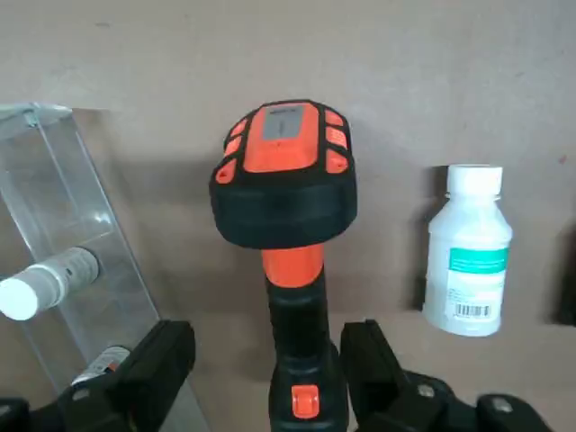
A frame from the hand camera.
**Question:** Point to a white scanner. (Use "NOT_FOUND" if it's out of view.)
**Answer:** NOT_FOUND

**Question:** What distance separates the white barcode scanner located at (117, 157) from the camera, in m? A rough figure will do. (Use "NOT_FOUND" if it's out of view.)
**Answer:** NOT_FOUND

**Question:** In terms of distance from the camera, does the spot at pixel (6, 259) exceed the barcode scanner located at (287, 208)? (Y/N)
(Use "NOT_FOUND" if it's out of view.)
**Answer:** Y.

